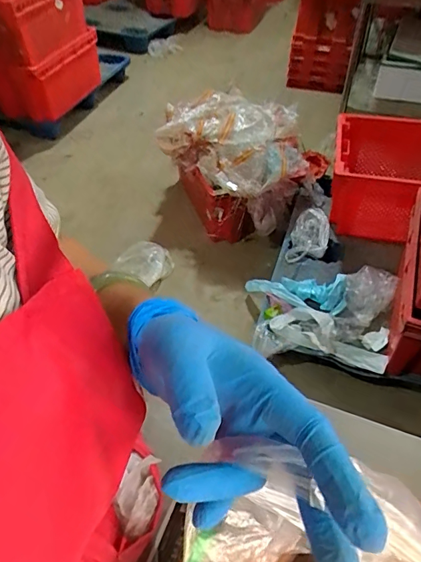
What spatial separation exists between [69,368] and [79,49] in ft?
8.103

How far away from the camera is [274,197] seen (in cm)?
177.9

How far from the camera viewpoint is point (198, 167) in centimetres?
161.1

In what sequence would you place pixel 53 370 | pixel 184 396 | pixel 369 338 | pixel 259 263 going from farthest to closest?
pixel 259 263
pixel 369 338
pixel 53 370
pixel 184 396

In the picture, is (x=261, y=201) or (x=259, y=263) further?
(x=259, y=263)

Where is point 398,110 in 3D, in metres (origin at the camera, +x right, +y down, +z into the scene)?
(0.758, -0.688, 1.709)

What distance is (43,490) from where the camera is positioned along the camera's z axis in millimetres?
206

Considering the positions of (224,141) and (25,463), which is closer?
(25,463)

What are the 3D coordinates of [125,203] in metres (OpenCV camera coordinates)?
(-0.449, -0.410, 2.251)

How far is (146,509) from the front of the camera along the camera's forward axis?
1.210ft

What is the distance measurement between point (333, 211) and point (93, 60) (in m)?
1.676

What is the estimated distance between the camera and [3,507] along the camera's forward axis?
0.609 ft

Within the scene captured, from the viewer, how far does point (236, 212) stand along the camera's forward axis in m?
1.646

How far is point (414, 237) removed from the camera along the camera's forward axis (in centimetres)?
142.0

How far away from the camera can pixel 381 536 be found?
0.162 metres

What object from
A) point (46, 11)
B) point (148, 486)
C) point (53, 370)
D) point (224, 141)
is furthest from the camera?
point (46, 11)

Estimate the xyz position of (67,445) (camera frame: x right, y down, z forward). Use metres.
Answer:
(-0.075, 0.086, 0.221)

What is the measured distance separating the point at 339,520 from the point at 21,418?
0.489 feet

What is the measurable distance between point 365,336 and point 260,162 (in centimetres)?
73.6

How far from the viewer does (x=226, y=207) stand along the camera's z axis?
1649 mm

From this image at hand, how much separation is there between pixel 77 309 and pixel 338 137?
157.4 cm

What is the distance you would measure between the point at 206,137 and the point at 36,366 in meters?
1.500

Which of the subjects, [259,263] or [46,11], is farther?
[46,11]
